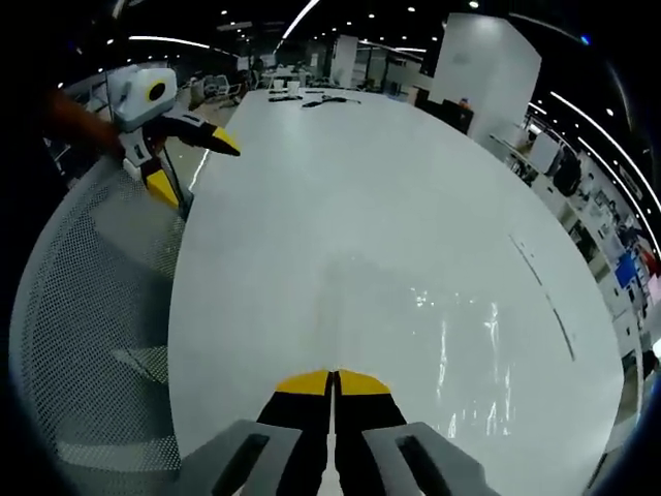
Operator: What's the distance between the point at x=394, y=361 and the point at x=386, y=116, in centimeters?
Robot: 97.0 centimetres
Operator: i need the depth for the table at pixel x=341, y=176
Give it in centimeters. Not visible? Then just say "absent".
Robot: 36.8 centimetres
